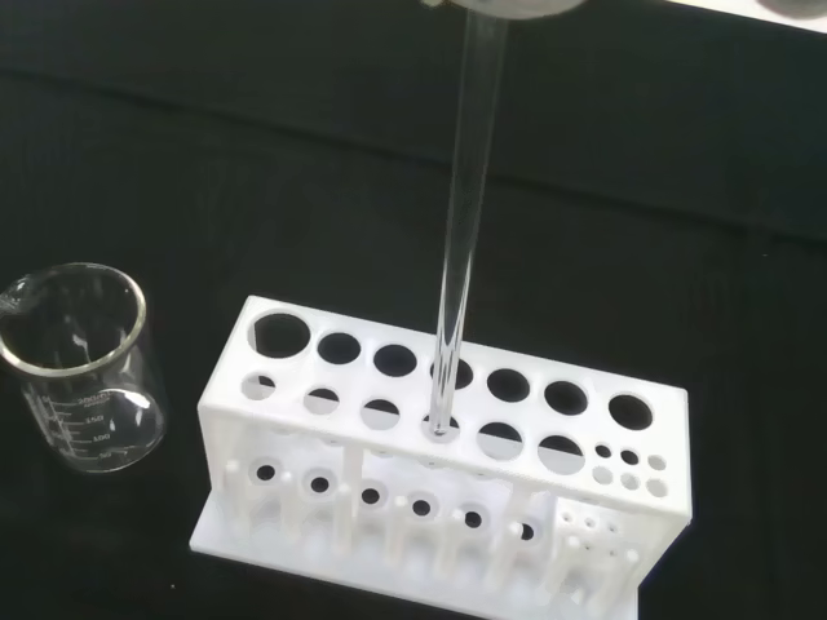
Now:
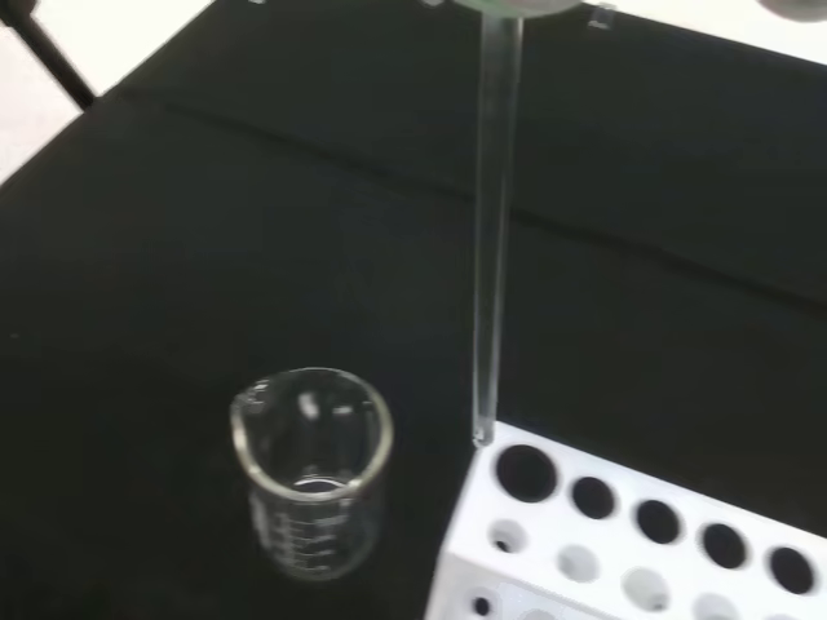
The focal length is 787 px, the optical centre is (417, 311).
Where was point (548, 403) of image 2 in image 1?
[332, 298]
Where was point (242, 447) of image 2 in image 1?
out of view
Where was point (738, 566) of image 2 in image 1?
[465, 388]
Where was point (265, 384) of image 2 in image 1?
[24, 282]
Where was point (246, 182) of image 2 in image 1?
[28, 126]
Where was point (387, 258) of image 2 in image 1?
[175, 186]
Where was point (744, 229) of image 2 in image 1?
[514, 136]
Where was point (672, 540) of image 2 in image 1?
[407, 373]
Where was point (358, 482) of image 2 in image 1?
[112, 353]
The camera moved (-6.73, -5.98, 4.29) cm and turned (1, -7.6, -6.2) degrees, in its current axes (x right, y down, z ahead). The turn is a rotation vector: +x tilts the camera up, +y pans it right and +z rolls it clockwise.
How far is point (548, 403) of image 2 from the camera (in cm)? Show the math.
Match in image 1: (332, 298)
Lens distortion: small
Corrected for the turn = (332, 298) rotated by (-1, 7.6, 6.2) degrees = (438, 308)
Shift in x = 438 - 548 = -110 px
Pixels from centre = 438 - 417 = 21 px
Depth = (focal length * move right - pixels from centre * move ahead) / shift = (787 * (-6.73) - 21 * 4.29) / (-110) = (-5296.51 - 90.09) / (-110) = -5386.6 / (-110) = 49.0 cm
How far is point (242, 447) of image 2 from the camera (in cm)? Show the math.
Match in image 1: out of view, so can't triangulate
Estimated depth ~ 34.4 cm
